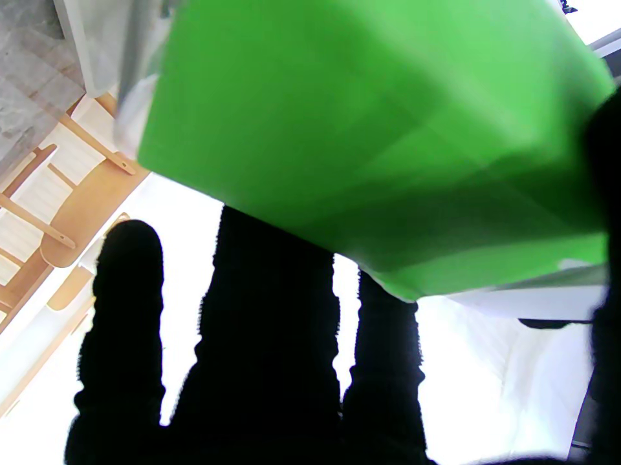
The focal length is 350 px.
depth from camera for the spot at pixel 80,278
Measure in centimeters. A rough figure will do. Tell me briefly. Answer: 42 centimetres from the camera.
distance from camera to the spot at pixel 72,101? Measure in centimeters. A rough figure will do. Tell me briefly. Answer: Maybe 42 centimetres.
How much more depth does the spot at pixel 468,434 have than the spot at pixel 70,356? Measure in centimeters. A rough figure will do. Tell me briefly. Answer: 20 centimetres.
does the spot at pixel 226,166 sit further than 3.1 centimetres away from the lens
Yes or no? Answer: yes
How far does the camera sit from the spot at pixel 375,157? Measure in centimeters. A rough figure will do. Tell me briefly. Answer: It's about 7 centimetres away.
